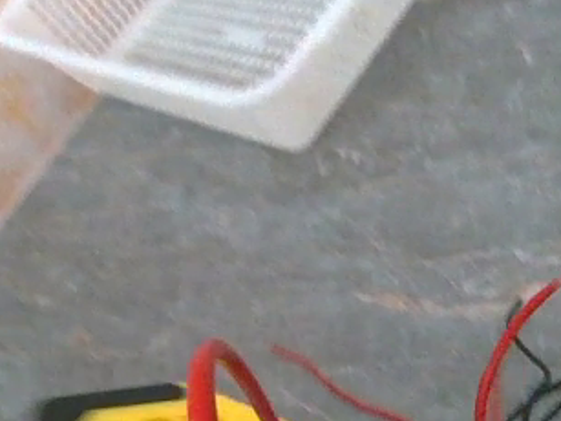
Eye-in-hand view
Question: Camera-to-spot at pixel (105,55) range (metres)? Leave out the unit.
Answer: 0.709

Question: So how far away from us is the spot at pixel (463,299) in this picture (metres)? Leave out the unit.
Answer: 0.431

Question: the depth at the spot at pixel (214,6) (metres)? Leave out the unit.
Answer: 0.694

